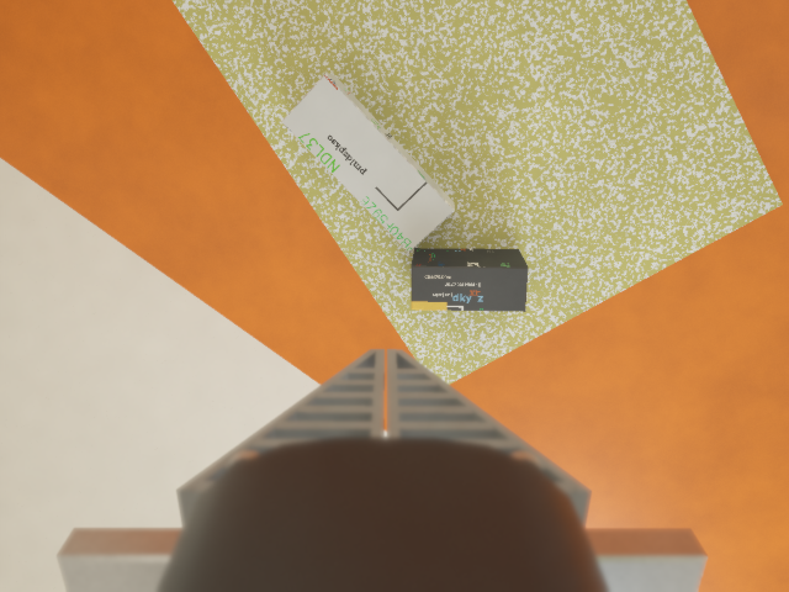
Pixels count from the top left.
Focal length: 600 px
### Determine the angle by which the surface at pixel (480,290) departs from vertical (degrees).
90 degrees

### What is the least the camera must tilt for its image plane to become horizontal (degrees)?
19 degrees

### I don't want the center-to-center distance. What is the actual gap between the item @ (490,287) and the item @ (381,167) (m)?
0.005 m

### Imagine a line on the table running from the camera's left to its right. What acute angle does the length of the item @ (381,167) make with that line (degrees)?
46 degrees

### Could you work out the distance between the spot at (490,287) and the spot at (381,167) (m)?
0.102 m

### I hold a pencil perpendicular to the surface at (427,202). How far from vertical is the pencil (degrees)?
0 degrees

